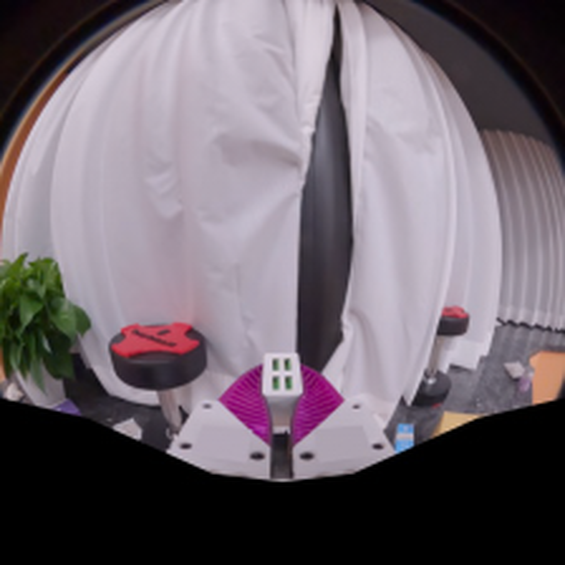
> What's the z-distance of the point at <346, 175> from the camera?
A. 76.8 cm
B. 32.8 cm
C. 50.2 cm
B. 32.8 cm
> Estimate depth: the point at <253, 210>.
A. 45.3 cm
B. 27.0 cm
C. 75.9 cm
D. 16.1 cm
B. 27.0 cm
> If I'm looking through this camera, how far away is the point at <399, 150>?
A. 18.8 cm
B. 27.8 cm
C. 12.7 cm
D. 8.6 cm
B. 27.8 cm
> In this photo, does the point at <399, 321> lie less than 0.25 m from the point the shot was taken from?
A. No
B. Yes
A. No
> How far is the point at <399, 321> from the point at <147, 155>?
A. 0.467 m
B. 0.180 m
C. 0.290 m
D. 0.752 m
A. 0.467 m
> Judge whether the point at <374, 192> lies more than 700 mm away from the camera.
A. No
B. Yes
A. No
